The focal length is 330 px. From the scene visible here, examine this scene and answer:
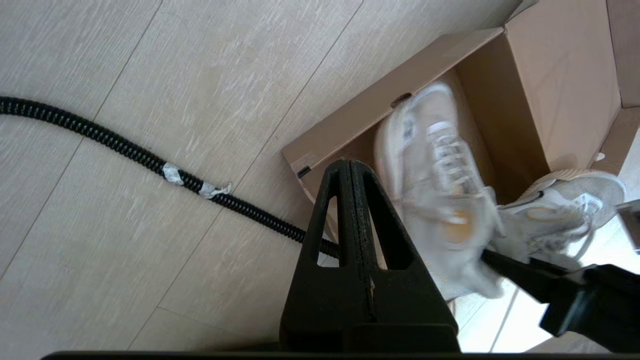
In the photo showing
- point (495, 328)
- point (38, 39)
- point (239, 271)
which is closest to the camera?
point (38, 39)

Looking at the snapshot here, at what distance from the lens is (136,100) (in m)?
0.426

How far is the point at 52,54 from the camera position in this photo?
1.272ft

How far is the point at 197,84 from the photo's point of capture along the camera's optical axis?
1.439ft

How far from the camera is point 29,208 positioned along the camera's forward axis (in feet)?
1.441

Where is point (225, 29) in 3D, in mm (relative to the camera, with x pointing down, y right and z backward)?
(-203, -122, -424)

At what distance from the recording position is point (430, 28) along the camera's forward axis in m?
0.484

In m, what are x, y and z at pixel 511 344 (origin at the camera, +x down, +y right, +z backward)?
(0.388, 0.469, -0.785)

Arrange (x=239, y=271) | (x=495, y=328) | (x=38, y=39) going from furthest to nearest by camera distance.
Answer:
1. (x=495, y=328)
2. (x=239, y=271)
3. (x=38, y=39)

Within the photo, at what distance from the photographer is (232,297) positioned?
56.4cm

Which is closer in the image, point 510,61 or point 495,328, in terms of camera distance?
point 510,61

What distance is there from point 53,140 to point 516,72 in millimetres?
616

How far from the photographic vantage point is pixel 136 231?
0.485 m

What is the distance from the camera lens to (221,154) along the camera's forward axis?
47.9cm

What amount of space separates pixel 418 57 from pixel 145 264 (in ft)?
1.701

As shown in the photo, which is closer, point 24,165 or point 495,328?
point 24,165

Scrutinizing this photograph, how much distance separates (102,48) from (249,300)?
43.4 centimetres

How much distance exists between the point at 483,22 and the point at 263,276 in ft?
1.786

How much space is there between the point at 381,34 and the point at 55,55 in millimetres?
419

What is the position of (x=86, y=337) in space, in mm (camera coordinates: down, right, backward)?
(245, -371, -518)

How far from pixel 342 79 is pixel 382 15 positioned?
0.104 meters

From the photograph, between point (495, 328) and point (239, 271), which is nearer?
point (239, 271)

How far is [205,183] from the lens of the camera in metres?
0.483
